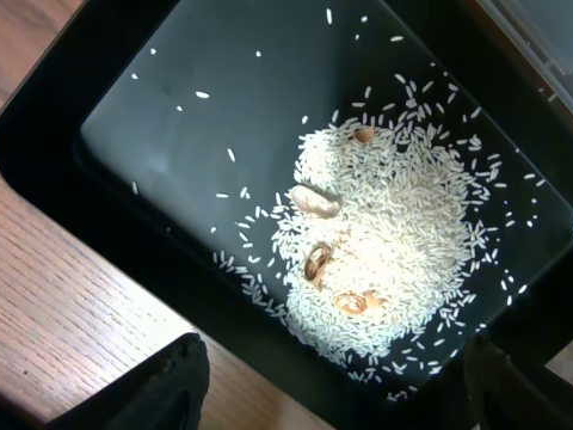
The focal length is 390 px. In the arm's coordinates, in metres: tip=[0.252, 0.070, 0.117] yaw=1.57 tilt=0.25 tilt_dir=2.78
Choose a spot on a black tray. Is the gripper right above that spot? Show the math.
Black tray: pixel (74, 185)
Where the gripper would land: (312, 227)
Gap right in the image ≈ -0.120 m
Gap up in the image ≈ 0.025 m
Image right, in the arm's axes = (cos(yaw), sin(yaw)) = (cos(1.57), sin(1.57)) = (0.001, 1.000)
Image up, in the arm's axes = (-sin(yaw), cos(yaw)) = (-1.000, 0.001)
Move = gap right × image right + gap up × image up = -0.120 × (0.001, 1.000) + 0.025 × (-1.000, 0.001) = (-0.025, -0.120) m
Target = tip + move = (0.252, 0.070) + (-0.025, -0.120) = (0.227, -0.050) m
Distance to move = √((-0.025)² + (-0.120)²) = 0.123 m
Lined up (within 0.02 m)? 0.123 ≥ 0.02, so no
